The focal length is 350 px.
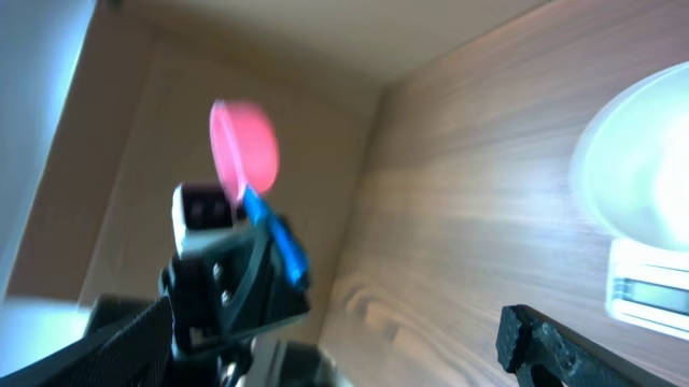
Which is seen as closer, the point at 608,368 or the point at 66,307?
the point at 608,368

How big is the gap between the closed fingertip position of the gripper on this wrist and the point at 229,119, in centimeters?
17.3

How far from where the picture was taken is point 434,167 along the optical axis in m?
0.735

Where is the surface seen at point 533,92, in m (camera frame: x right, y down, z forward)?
(0.309, -0.160, 0.556)

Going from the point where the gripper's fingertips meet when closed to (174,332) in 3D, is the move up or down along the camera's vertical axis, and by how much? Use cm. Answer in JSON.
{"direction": "down", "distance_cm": 5.7}

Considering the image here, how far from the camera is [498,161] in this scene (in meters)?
0.581

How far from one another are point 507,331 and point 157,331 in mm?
93

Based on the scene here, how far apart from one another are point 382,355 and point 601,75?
0.617 meters

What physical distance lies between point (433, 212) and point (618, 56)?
1.231ft

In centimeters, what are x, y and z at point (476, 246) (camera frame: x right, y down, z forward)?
(22.5, 9.0, 57.8)

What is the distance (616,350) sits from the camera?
0.371 metres

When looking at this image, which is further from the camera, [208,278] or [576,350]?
[208,278]

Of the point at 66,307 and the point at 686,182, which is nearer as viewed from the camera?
the point at 686,182

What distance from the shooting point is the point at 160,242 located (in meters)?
0.836

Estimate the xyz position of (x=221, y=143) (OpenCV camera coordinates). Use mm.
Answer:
(-81, -33, 236)

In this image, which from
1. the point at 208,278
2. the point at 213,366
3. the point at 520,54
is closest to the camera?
the point at 208,278

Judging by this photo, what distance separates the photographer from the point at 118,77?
2.606 feet

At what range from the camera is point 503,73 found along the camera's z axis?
2.061 ft

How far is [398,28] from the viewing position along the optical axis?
2.500ft

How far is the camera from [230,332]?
22.2 centimetres

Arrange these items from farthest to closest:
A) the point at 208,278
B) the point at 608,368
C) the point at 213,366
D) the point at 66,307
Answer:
the point at 66,307
the point at 213,366
the point at 208,278
the point at 608,368

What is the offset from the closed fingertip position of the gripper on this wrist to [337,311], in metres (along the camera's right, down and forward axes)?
(-0.009, 0.284, 0.845)

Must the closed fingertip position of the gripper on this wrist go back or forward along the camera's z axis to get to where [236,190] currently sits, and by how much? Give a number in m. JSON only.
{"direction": "forward", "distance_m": 0.150}

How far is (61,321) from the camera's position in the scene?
865 mm

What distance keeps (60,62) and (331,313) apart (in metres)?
0.917

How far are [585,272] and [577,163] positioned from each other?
14.3 cm

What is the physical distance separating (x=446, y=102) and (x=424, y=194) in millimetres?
206
